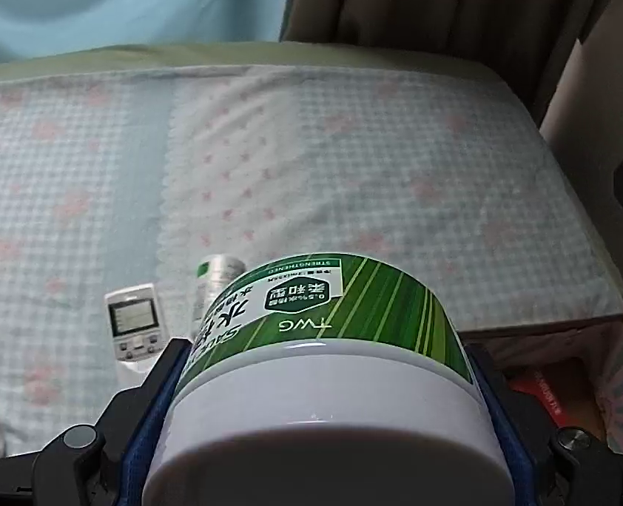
**Need depth of the surface at (118, 198) from the camera.**
Around 51.3 cm.

**From this vantage point, how far off is the surface at (169, 480)?**
Maybe 6.7 cm.

**Compute the depth of the surface at (74, 132) in camera coordinates.**
I'd estimate 56.3 cm.

**dist the surface at (169, 480) to the surface at (226, 410)?**
~1.7 cm

**Farther one, the surface at (581, 366) or the surface at (178, 388)?**
The surface at (581, 366) is the farther one.

